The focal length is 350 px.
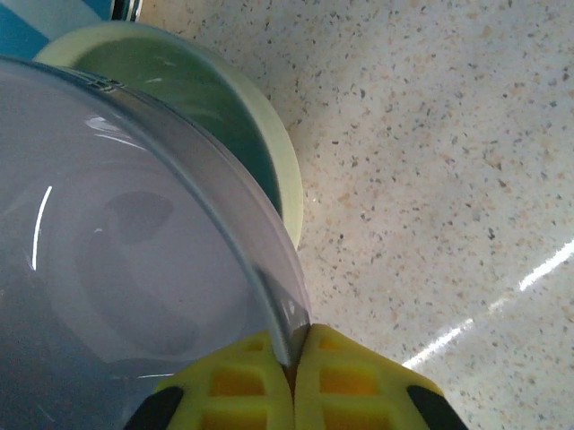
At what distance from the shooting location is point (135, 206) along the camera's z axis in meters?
0.128

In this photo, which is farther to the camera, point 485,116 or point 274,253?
point 485,116

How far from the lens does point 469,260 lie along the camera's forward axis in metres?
0.186

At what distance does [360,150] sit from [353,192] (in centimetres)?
2.3

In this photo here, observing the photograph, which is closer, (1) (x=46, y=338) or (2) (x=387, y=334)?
(1) (x=46, y=338)

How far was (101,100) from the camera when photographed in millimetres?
67

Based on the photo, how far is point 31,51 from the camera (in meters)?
0.201

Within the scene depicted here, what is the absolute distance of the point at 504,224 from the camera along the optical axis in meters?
0.176

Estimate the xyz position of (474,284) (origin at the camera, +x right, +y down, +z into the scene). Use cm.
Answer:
(10.1, 3.6, 18.8)

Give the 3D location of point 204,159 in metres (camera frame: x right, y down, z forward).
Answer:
(-0.018, -0.013, 0.074)

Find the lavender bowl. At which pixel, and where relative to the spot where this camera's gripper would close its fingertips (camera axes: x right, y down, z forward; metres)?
[117, 251], offset (-0.069, -0.022, 0.044)

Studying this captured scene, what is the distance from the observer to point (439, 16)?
0.161 meters

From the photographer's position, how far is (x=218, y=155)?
81 mm

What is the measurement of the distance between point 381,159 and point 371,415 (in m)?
0.148

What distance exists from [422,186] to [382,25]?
3.25 inches

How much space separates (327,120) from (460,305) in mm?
125

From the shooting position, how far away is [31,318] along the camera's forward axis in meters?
0.144

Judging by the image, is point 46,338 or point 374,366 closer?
point 374,366
